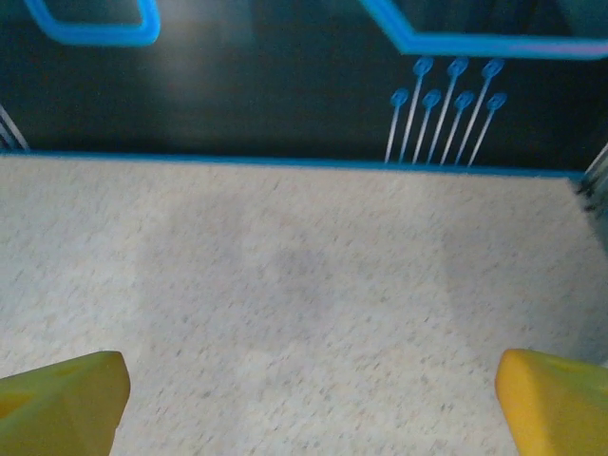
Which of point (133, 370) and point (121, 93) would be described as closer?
point (133, 370)

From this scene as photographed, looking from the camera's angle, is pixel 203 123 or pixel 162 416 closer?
pixel 162 416

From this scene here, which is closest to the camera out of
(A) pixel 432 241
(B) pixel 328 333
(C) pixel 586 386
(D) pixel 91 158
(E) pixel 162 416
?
(C) pixel 586 386

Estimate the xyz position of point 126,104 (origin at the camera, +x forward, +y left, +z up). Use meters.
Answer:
(0.456, 0.221, 0.157)

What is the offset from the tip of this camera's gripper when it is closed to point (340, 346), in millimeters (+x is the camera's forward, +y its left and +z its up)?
(241, -30, -68)

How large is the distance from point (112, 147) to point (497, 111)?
497 mm

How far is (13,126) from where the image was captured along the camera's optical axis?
492mm

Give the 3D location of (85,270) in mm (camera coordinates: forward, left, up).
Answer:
(385, 230, -40)

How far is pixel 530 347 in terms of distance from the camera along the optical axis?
0.33 m

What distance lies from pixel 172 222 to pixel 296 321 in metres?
0.19

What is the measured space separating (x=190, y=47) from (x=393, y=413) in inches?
16.07

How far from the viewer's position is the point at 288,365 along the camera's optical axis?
324mm

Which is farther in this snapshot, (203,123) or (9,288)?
(203,123)

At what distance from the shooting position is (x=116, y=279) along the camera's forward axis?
1.240 ft

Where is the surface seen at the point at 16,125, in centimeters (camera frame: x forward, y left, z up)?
(49.1, 38.5, 14.1)

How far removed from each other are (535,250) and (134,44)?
0.49m

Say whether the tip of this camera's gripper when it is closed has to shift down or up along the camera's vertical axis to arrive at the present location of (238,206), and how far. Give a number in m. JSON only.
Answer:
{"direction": "up", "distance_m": 0.064}

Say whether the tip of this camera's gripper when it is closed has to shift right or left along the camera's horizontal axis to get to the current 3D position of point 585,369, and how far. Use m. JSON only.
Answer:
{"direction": "right", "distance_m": 0.057}

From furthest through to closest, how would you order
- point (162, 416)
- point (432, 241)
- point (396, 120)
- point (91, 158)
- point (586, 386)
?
point (91, 158) > point (396, 120) > point (432, 241) > point (162, 416) > point (586, 386)

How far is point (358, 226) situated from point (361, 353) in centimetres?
14.5

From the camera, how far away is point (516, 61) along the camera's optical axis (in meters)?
0.38

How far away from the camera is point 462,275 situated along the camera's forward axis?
0.38m

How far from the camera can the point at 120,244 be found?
0.41m

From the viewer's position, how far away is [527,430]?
3.21 inches

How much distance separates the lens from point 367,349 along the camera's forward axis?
33.2cm

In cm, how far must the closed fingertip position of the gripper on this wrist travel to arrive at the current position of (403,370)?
25.6

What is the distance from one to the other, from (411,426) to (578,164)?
40.6 centimetres
